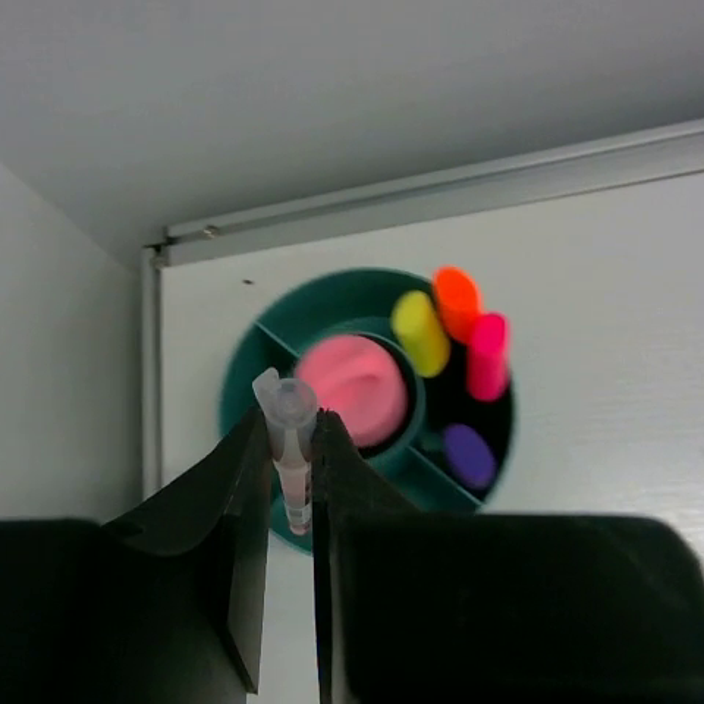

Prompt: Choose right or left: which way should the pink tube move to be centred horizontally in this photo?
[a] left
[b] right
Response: [a]

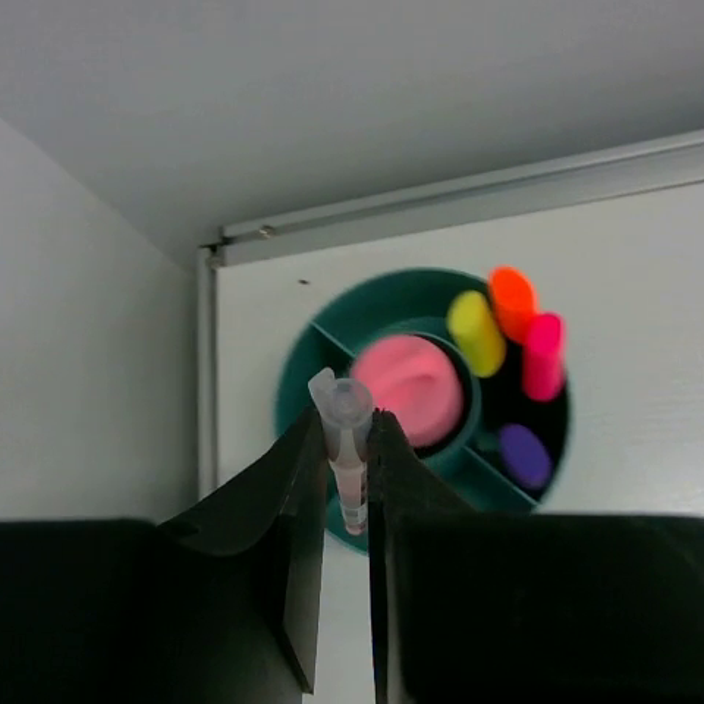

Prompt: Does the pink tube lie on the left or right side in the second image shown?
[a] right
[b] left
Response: [a]

